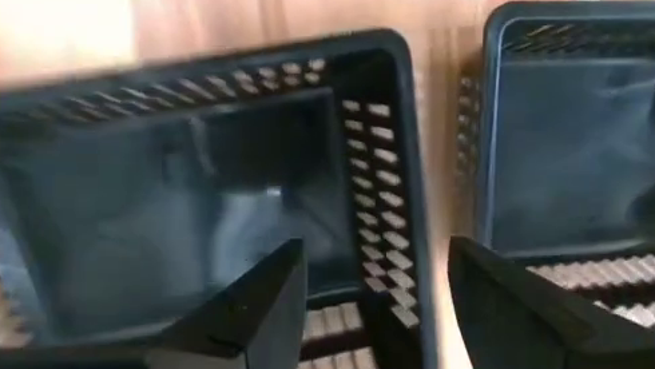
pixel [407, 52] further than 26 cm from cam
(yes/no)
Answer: No
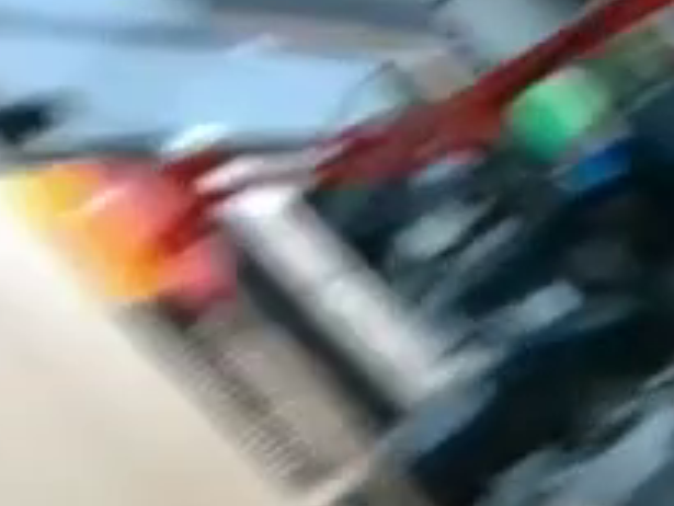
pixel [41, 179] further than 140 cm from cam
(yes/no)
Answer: No
